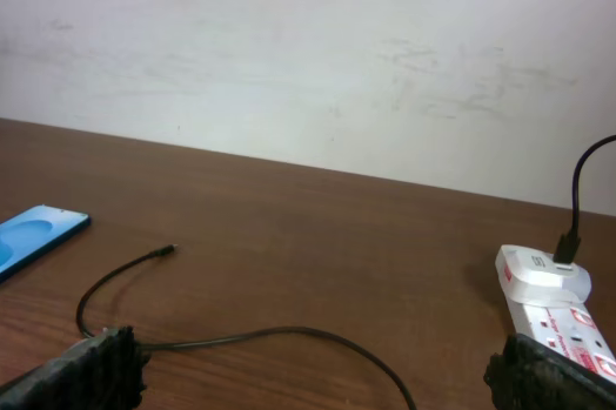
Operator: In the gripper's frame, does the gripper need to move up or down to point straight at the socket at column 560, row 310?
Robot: down
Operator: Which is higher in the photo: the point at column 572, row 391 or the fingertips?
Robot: the fingertips
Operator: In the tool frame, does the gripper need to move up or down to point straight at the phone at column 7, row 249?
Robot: down
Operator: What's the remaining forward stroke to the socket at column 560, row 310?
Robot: 19.6 cm
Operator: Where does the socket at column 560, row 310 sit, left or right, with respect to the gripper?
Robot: right
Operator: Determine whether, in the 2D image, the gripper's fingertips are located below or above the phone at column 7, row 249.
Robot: below
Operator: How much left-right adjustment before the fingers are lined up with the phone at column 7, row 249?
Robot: 30.6 cm left
